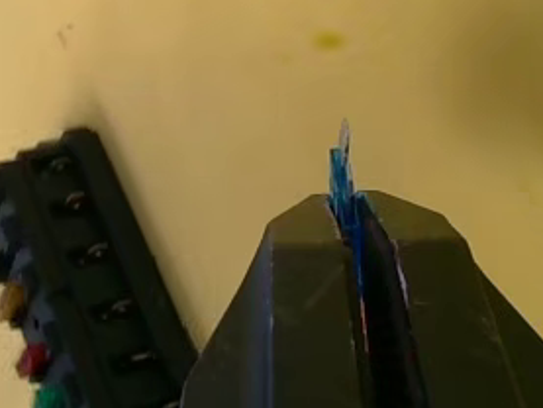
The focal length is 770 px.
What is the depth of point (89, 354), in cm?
19.6
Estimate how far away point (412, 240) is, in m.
0.08
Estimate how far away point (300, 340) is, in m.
0.07
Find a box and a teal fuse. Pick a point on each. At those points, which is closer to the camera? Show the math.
Box: pixel (77, 303), depth ≈ 20.2 cm
Teal fuse: pixel (338, 167), depth ≈ 10.7 cm
Depths: 10.7 < 20.2
Closer to the camera: teal fuse
